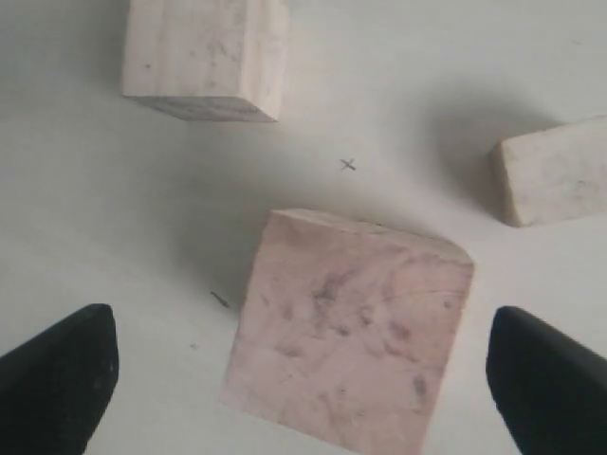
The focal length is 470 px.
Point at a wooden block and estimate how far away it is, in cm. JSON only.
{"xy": [353, 308], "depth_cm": 16.5}
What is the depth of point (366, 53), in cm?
24.7
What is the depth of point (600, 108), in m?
0.220
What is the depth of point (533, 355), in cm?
10.0
